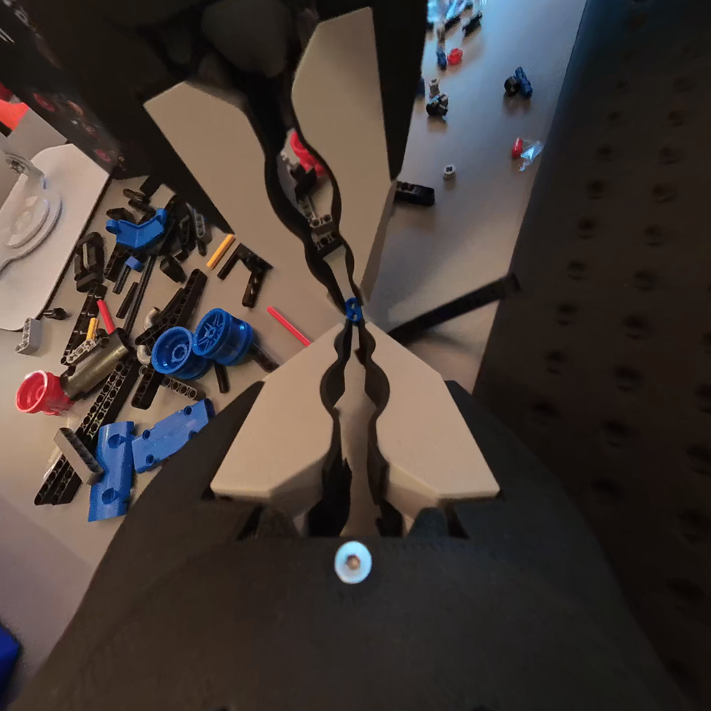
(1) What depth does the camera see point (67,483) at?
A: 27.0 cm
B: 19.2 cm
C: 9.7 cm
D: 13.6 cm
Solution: B
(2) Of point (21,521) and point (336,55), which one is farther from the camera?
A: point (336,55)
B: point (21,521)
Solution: B
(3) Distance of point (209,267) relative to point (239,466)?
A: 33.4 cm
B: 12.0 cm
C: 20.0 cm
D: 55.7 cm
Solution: C
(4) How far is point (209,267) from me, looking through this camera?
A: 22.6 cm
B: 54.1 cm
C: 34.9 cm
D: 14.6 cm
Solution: A
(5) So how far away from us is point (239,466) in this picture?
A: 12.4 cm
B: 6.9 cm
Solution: B
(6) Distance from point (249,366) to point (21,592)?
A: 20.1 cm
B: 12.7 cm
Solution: A
